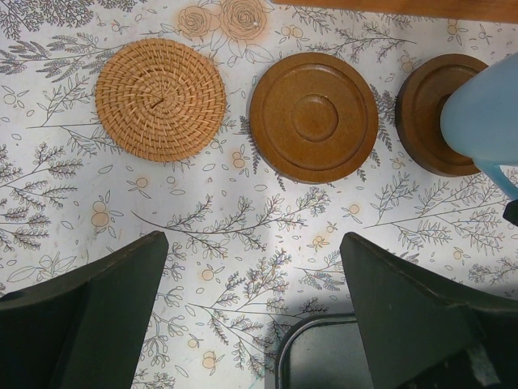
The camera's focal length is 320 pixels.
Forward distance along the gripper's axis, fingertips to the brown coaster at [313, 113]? Measured along the approach axis, the fingertips are short of the brown coaster at [313, 113] by 14.2 cm.
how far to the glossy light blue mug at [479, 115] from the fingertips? Distance from the claw tips to the glossy light blue mug at [479, 115] is estimated at 18.8 cm.
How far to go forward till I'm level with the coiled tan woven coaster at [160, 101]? Depth-wise, along the approach, the coiled tan woven coaster at [160, 101] lies in front of the fingers by 13.5 cm.
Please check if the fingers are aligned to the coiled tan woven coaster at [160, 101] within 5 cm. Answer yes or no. No
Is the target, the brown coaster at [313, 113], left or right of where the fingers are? To line up with the brown coaster at [313, 113], the gripper must shift right.
